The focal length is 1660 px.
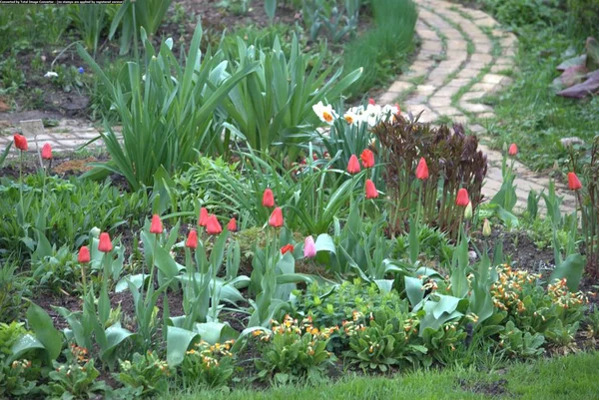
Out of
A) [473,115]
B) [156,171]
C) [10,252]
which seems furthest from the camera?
[473,115]

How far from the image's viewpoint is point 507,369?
6.65m

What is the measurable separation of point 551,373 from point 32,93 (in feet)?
27.8

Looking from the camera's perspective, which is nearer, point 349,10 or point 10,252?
point 10,252

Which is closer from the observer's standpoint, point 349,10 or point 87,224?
point 87,224

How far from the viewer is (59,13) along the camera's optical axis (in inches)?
641

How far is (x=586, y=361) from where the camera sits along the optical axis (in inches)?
264

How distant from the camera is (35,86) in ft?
47.5

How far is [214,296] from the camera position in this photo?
6772 millimetres

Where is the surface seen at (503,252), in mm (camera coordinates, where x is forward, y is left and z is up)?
(8695, -1068, -277)

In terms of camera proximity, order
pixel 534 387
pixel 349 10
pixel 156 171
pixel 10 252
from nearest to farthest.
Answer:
pixel 534 387, pixel 10 252, pixel 156 171, pixel 349 10

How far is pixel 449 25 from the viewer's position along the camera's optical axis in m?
18.4

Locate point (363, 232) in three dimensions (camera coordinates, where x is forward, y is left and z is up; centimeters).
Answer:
(763, -30, -15)

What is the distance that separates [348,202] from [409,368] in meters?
2.64

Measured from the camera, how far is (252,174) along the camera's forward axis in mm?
8476

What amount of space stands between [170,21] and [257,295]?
405 inches

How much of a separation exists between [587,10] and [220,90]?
296 inches

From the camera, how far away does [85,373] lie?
599cm

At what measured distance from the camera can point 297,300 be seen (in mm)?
7030

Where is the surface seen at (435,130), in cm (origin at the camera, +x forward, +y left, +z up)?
(896, -73, 38)

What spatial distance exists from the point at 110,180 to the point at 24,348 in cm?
379

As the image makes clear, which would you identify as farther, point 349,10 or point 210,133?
point 349,10

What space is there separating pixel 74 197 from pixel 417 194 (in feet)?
5.96
